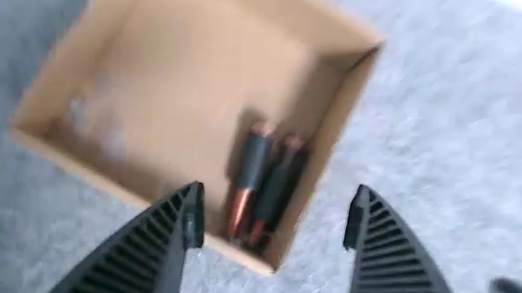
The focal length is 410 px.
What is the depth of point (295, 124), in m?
0.280
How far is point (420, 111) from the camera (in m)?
0.297
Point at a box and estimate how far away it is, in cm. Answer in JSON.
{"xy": [72, 144], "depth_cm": 25.6}
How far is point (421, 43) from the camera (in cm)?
30.8
